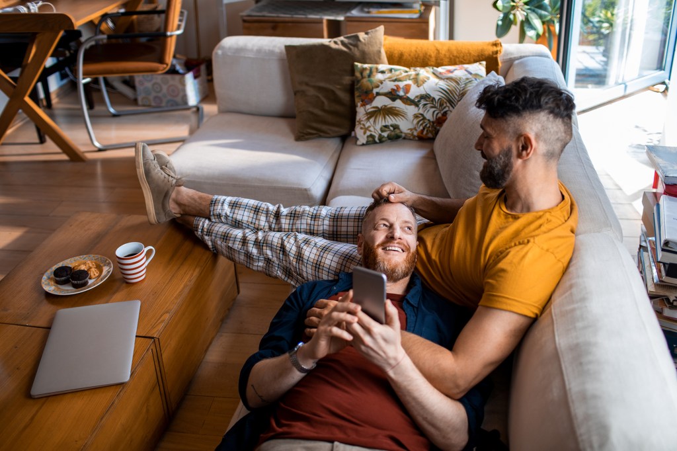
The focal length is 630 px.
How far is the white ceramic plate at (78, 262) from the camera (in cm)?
194.7
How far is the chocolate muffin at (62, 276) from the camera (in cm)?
191.2
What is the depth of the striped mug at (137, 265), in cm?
194.4
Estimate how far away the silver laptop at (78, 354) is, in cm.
167.7
